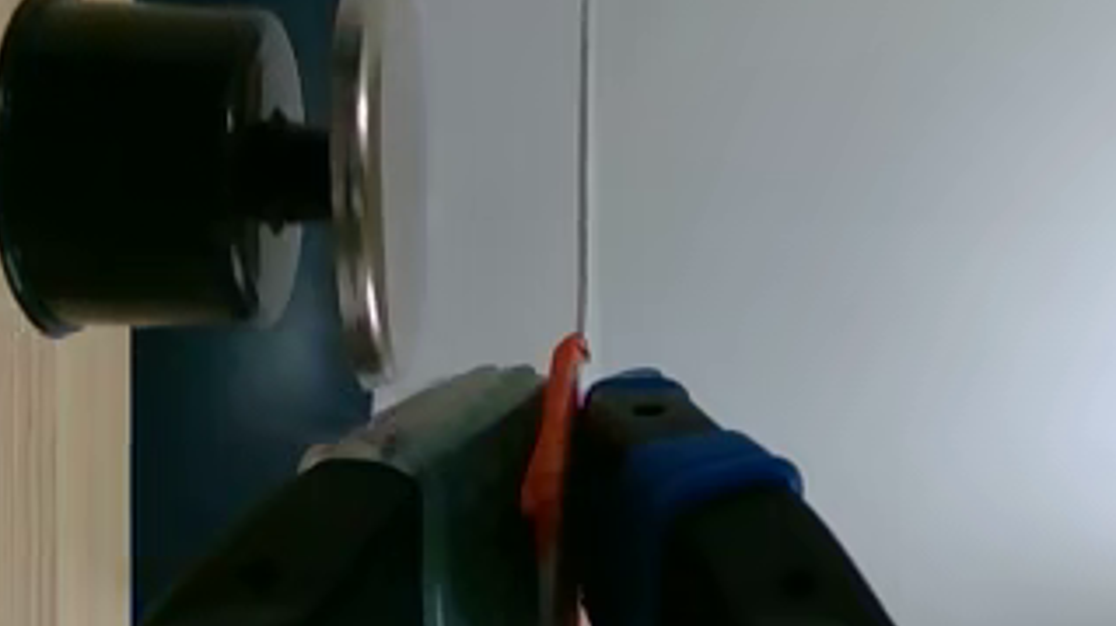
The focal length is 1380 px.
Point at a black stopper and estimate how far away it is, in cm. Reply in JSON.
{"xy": [152, 162], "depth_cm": 14.3}
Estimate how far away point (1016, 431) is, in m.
1.828
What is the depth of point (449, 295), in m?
1.567
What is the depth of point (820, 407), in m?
1.781
